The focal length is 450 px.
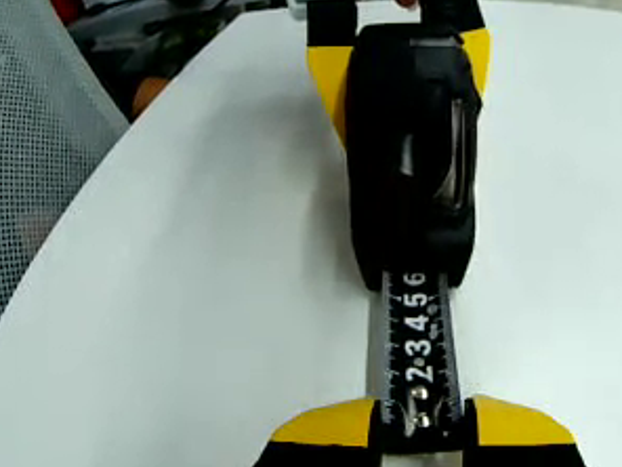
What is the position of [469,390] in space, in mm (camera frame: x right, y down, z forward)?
(50, 54, 136)

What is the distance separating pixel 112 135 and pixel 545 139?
0.305 m

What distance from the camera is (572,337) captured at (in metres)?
0.140

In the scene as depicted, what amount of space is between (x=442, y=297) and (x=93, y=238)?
0.177m

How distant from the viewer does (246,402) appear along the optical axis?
14.6cm

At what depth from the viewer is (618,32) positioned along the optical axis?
0.357m

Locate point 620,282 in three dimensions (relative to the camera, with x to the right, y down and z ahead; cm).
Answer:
(12.5, 2.4, 15.1)

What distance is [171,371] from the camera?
15.8 cm

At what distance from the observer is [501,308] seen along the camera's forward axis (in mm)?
156

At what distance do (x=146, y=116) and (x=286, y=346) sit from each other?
23.8 centimetres

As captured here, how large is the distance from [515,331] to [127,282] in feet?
0.539

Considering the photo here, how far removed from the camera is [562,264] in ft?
0.540

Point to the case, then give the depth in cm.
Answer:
[410,156], 14.0 cm

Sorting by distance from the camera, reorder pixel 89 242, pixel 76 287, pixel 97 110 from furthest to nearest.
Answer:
pixel 97 110 > pixel 89 242 > pixel 76 287

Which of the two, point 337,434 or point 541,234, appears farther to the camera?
point 541,234

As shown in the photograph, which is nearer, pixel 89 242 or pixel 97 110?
pixel 89 242

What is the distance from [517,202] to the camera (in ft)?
0.638

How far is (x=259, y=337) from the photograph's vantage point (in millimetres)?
164

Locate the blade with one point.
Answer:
(415, 348)
